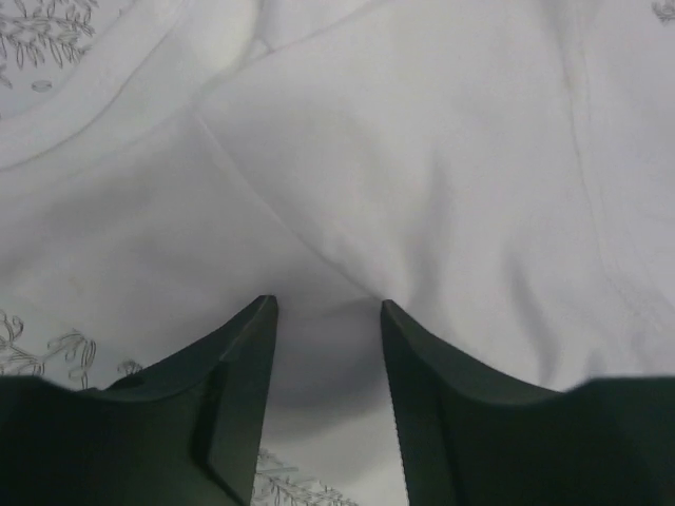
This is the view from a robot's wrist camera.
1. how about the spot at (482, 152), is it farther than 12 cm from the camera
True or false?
True.
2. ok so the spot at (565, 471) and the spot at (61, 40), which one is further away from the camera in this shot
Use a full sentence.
Comparing the spot at (565, 471) with the spot at (61, 40), the object at greater depth is the spot at (61, 40).
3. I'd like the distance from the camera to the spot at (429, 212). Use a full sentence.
In this image, the depth of the spot at (429, 212) is roughly 15.2 cm.
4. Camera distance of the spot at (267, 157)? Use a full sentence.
The spot at (267, 157) appears at a camera distance of 13.3 cm.
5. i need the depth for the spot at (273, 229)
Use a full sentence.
The spot at (273, 229) has a depth from the camera of 13.9 cm.
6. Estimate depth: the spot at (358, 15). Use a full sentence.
The depth of the spot at (358, 15) is 13.8 cm.
